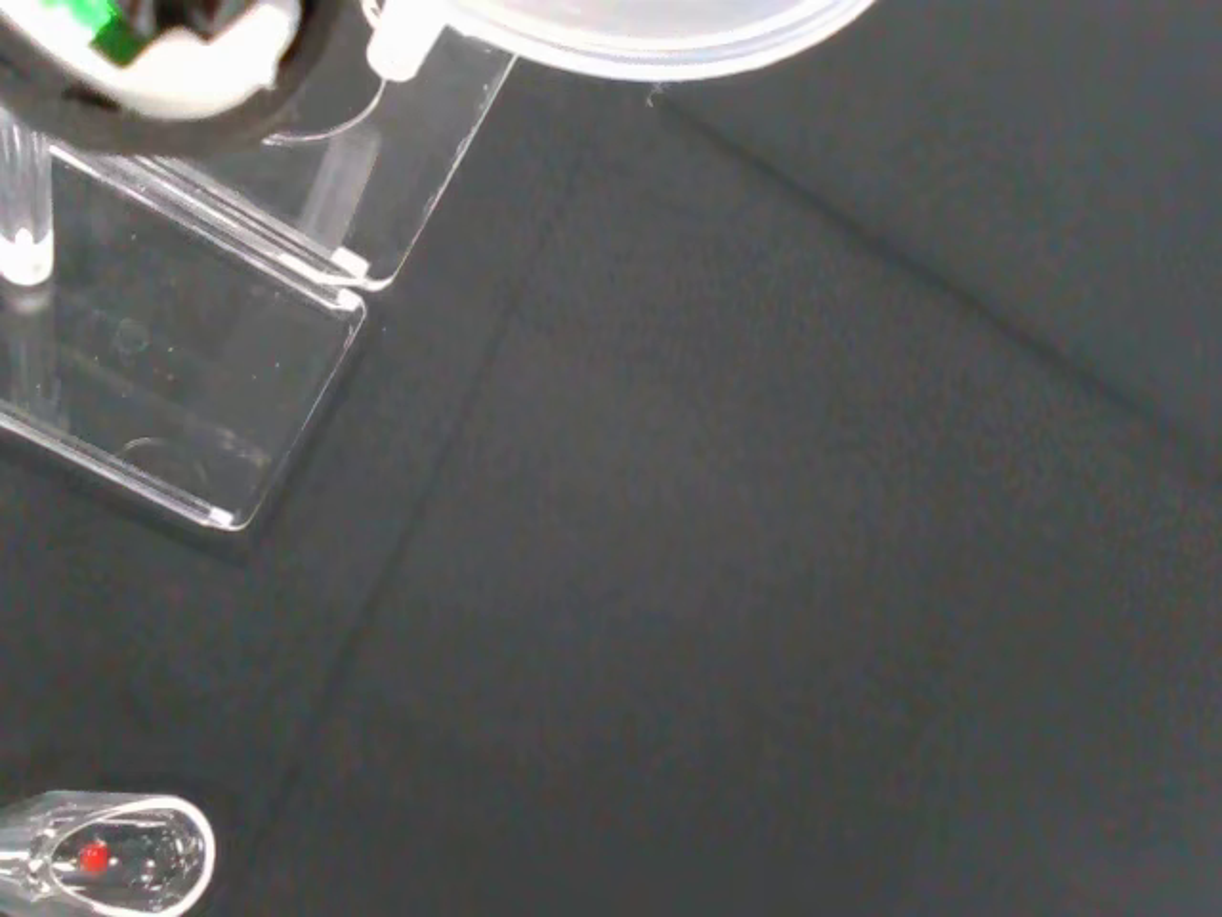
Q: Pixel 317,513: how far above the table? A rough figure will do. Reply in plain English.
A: Pixel 317,513 is 0 inches above the table.
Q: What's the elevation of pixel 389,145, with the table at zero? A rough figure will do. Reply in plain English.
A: Relative to the table, the height of pixel 389,145 is 7 inches.
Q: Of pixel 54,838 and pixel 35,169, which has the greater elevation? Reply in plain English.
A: Of pixel 54,838 and pixel 35,169, pixel 35,169 is higher.
